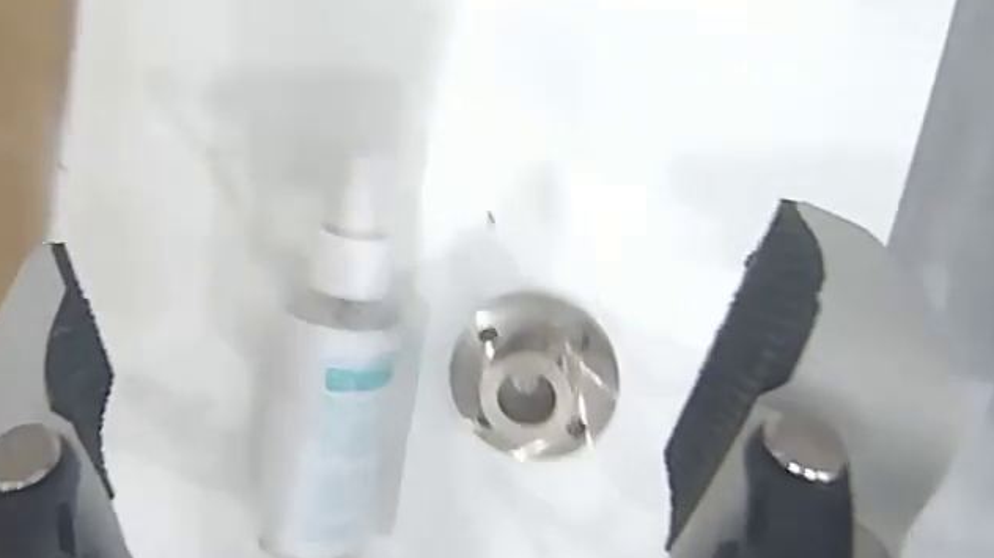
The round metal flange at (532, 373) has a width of 6 cm.
